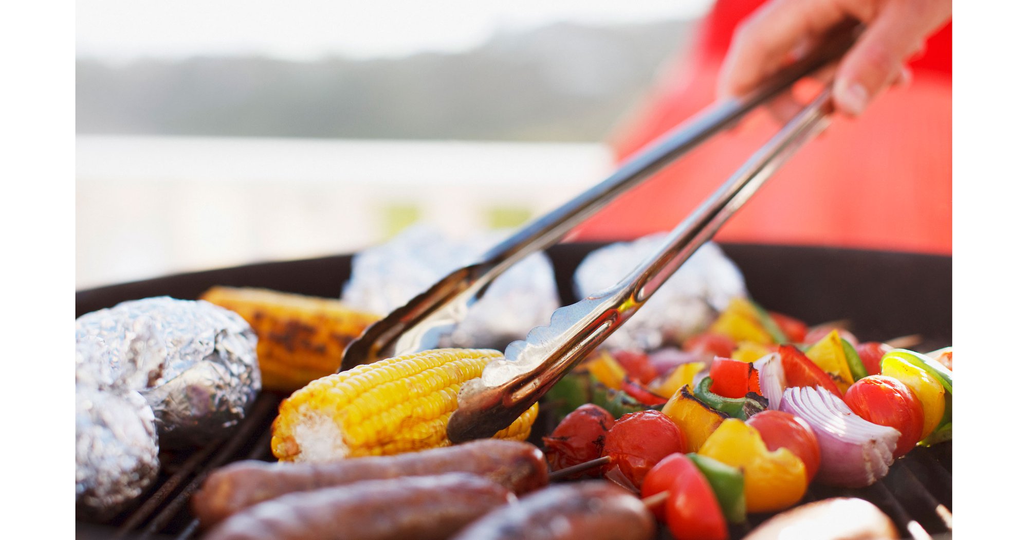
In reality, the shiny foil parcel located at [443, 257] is 6.6 cm wide.
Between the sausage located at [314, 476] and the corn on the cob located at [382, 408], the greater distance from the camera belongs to the corn on the cob.
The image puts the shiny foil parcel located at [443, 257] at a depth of 59.8 cm.
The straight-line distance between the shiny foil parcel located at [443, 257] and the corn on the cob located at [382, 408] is 25.3 cm.
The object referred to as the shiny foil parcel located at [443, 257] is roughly 13.0 cm long.
